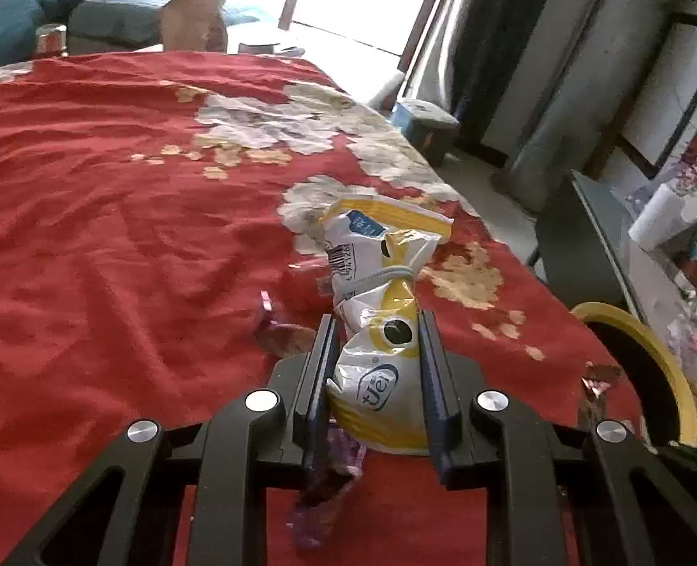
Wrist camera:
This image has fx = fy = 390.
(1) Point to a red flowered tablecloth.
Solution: (x=86, y=238)
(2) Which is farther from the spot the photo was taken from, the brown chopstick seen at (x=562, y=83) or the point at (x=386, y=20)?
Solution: not in frame
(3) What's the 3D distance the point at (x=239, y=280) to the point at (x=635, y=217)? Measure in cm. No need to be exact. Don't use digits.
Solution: one hundred thirty centimetres
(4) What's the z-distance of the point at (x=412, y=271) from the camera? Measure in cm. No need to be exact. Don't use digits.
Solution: fourteen centimetres
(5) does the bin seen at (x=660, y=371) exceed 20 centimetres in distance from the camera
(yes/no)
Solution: yes
